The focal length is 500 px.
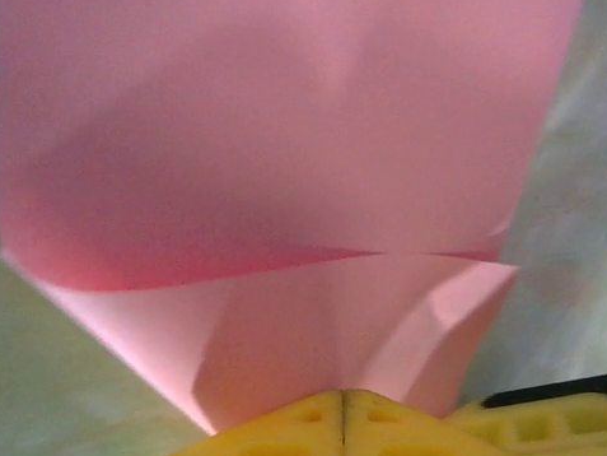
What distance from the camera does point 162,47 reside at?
0.06 metres

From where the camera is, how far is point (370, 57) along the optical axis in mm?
79

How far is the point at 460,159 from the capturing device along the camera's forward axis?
9.9 centimetres

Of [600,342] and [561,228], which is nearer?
[561,228]

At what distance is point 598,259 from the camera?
160 millimetres

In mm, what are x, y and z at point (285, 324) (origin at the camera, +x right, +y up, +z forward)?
(-3, -16, 82)

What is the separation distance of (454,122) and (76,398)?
0.257 ft

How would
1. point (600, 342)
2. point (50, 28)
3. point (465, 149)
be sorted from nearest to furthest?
point (50, 28), point (465, 149), point (600, 342)

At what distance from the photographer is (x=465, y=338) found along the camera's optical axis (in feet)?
0.39

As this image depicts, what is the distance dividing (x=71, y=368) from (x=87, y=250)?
1.6cm

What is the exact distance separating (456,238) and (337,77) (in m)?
0.05

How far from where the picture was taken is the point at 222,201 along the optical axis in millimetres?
71

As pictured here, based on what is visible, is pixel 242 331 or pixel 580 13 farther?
pixel 580 13

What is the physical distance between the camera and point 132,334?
0.07 metres

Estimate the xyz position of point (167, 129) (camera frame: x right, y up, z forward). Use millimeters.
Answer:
(-17, 12, 64)

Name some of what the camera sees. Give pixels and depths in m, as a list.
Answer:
- sheet (289, 115): 0.073 m

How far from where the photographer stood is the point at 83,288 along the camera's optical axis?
0.06 m

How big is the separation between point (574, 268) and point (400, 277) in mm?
85
